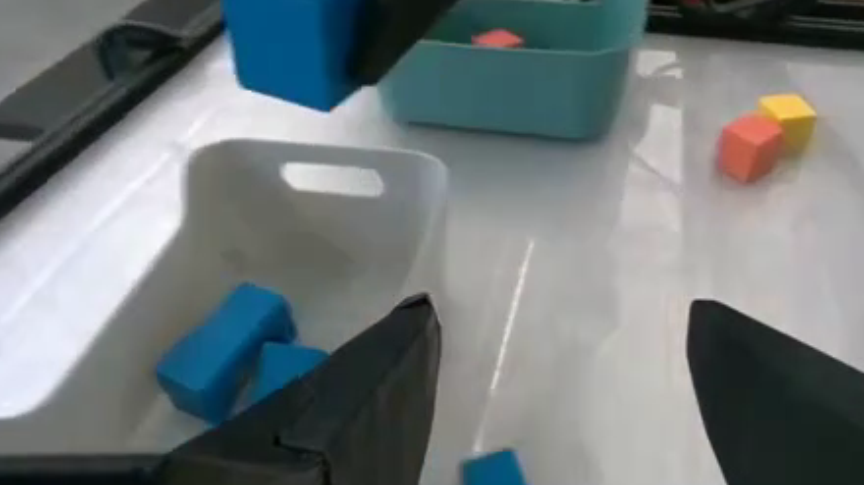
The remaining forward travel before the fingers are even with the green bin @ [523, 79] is 35 centimeters.
